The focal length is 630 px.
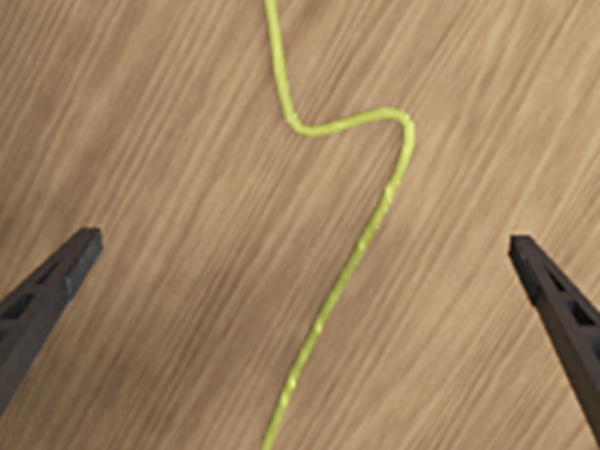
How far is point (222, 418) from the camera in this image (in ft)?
0.772

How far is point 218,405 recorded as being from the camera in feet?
0.768

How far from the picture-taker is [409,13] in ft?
0.603

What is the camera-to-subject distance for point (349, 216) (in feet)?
0.679

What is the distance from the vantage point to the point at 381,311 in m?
0.216

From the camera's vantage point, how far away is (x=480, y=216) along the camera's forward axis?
201 millimetres

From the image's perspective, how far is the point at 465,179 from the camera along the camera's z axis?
198 mm
